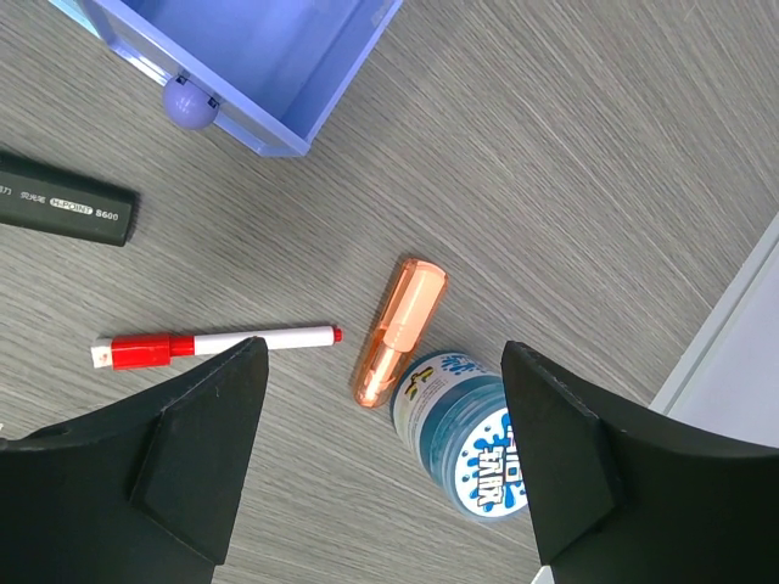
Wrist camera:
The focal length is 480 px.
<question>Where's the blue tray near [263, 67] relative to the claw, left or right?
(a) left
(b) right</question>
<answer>(a) left</answer>
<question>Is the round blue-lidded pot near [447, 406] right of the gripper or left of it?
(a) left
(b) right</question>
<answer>(b) right</answer>
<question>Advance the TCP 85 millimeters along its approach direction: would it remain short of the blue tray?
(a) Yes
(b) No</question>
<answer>(a) Yes</answer>
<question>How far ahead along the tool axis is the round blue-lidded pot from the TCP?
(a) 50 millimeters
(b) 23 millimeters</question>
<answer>(b) 23 millimeters</answer>
